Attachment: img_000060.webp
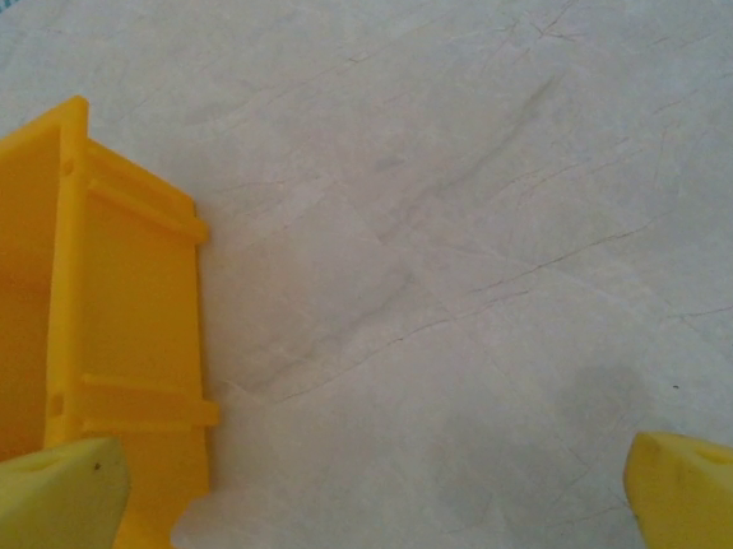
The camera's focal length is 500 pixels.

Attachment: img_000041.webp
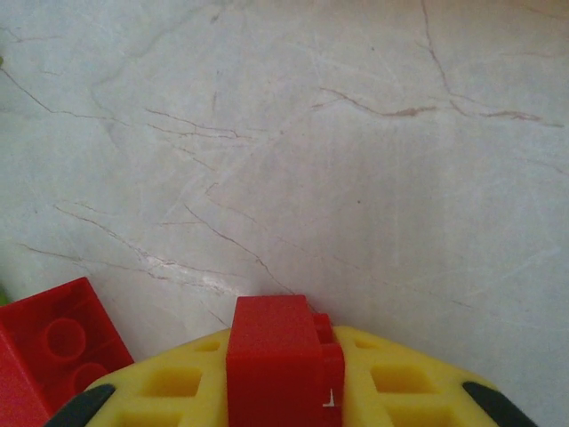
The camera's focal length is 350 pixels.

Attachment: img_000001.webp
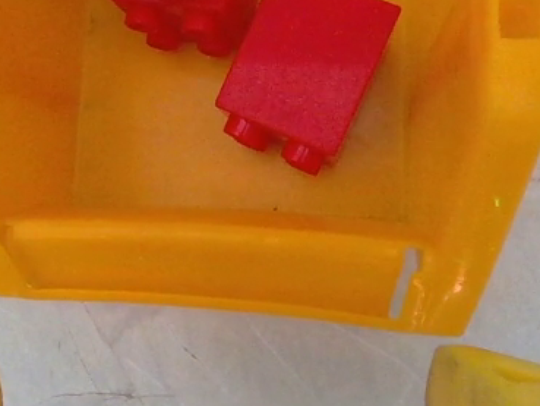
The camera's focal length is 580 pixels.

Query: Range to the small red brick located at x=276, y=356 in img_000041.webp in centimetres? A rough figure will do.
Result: 7 cm
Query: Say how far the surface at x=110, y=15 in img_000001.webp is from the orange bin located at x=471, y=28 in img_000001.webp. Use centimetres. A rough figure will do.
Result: 12 cm
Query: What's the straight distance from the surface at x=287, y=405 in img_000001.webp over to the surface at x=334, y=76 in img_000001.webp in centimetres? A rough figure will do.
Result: 9 cm
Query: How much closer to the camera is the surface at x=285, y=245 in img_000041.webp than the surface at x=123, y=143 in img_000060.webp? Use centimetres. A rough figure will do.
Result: 20 cm
